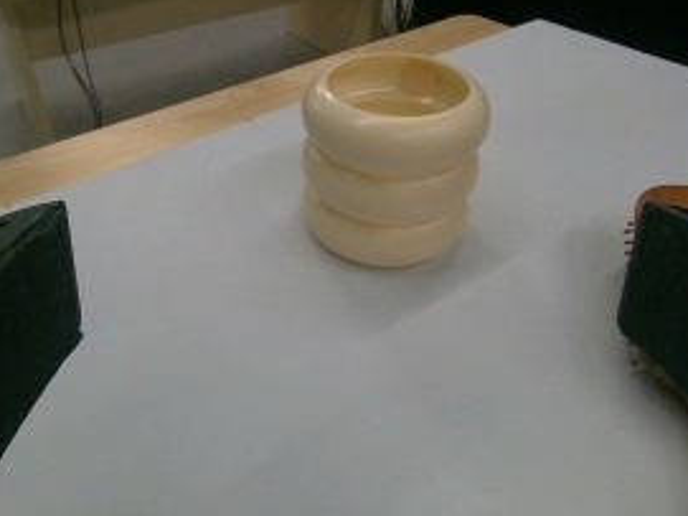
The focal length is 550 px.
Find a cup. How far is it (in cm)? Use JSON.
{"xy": [394, 158], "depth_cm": 28.0}
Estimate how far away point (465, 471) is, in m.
0.237
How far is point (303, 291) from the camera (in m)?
0.322
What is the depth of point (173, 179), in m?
0.410
